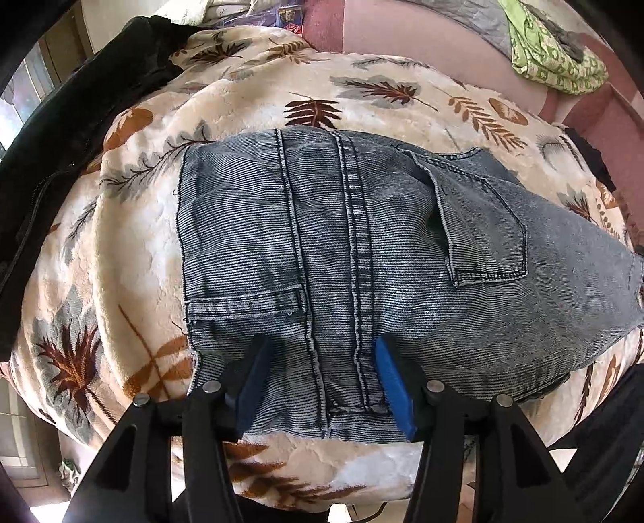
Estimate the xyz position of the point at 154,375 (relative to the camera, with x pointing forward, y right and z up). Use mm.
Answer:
(113, -100, -60)

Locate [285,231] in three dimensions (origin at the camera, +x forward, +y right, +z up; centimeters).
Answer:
(11.8, -1.8, 2.1)

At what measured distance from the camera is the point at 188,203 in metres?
0.123

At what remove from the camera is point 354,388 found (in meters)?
0.110

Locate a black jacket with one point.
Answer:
(68, 120)

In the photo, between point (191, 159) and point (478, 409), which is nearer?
point (478, 409)

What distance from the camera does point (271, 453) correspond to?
11.1cm

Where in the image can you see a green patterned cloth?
[555, 52]

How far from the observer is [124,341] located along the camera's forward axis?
11.1 cm

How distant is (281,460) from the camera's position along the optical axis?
0.111 meters

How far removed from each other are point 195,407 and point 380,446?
108mm

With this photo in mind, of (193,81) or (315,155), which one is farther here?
(193,81)

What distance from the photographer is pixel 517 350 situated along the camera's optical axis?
11.5cm

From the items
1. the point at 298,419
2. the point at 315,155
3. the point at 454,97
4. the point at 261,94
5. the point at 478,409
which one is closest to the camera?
the point at 478,409

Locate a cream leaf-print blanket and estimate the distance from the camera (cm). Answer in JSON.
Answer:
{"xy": [362, 88], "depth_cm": 27.0}

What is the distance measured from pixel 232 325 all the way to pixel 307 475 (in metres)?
0.100

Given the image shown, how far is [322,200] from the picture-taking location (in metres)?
0.122

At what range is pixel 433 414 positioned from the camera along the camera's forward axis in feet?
0.203

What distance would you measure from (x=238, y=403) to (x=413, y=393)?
0.058 meters
